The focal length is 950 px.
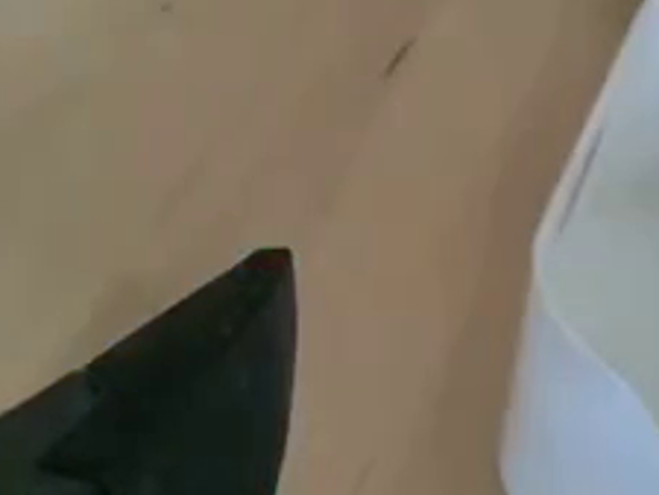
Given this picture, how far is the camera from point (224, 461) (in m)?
0.08

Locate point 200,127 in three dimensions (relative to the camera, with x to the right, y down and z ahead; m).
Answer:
(-0.041, -0.039, 0.309)

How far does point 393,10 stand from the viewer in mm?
361

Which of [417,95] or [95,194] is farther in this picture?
[417,95]

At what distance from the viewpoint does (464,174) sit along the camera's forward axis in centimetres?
30.5

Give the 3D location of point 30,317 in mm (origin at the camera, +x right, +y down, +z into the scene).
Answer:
(-76, 17, 256)

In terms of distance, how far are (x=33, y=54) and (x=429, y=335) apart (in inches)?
6.60

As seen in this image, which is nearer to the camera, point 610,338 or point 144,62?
point 610,338

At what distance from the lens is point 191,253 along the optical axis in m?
0.28

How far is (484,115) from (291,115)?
0.07 meters

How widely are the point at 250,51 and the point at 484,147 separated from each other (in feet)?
0.30

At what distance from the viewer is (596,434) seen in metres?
0.18

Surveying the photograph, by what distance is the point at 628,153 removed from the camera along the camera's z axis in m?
0.28

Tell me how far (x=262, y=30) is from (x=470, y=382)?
0.16 metres

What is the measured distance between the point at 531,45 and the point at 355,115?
3.21 inches

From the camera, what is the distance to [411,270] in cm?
27.7

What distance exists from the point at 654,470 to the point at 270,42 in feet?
0.70

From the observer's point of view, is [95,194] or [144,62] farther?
[144,62]

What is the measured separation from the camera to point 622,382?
0.17m

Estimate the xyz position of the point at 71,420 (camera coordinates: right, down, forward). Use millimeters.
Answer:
(-18, 12, 71)

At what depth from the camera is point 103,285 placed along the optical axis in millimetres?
266
